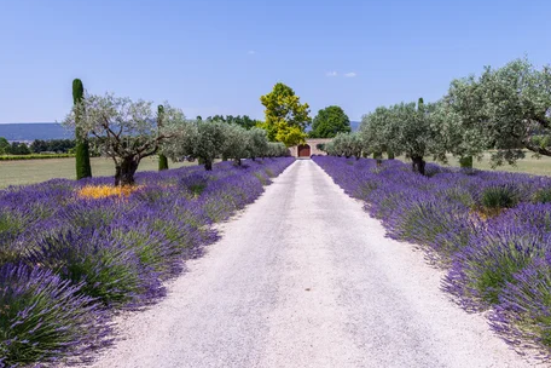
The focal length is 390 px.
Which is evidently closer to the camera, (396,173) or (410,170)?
(396,173)

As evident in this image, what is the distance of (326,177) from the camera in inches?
1277

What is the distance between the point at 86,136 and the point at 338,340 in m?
13.7

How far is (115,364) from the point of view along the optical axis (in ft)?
12.2

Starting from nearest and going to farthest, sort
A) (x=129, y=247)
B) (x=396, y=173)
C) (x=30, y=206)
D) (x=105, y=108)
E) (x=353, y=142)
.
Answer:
(x=129, y=247) < (x=30, y=206) < (x=105, y=108) < (x=396, y=173) < (x=353, y=142)

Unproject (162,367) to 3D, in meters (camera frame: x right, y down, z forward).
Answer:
(-1.06, 1.73, 3.63)

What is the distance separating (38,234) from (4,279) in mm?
2966

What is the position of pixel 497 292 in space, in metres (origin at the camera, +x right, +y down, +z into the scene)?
(2.72, 1.33, 4.52)

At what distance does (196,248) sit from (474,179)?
37.6 ft

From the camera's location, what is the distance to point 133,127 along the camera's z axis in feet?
49.0

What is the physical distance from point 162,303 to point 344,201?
11758 millimetres

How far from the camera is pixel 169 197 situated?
38.8 feet

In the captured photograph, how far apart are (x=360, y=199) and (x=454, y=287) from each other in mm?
11371

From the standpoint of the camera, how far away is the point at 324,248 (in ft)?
27.0

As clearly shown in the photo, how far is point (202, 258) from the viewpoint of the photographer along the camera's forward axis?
7.86 metres

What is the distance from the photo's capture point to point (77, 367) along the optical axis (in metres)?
3.69

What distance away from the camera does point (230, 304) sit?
5.21 metres

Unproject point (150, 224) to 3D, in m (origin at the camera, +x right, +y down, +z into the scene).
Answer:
(-2.53, 0.83, 8.01)

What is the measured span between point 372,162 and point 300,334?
3199 centimetres

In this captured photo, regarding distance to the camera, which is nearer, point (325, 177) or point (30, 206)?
point (30, 206)

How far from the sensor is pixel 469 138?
9190 mm

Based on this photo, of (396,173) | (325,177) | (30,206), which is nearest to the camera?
(30,206)

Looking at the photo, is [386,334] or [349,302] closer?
[386,334]
